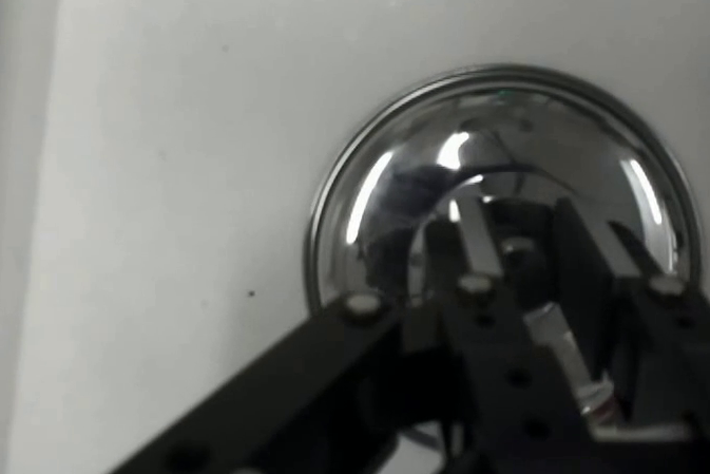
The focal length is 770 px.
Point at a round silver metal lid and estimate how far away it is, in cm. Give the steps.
Location: (501, 130)
Edges: (318, 193), (677, 167)
Span in pixels = sqrt((677 - 318)^2 + (193 - 167)^2) = 360 px
True span: about 8.4 cm
Distance from the camera = focal length * true span / span in pixels = 770 * 8.4 / 360 = 18.0 cm
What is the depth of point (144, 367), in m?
0.188
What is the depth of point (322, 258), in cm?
18.4
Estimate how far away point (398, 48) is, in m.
0.182
